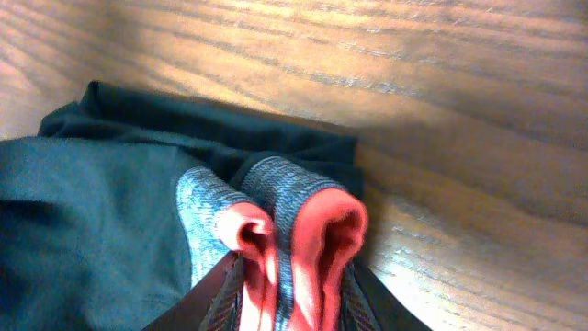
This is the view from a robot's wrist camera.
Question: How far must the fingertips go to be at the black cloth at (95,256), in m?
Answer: 0.131

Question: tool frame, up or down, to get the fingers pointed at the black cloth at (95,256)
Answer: down

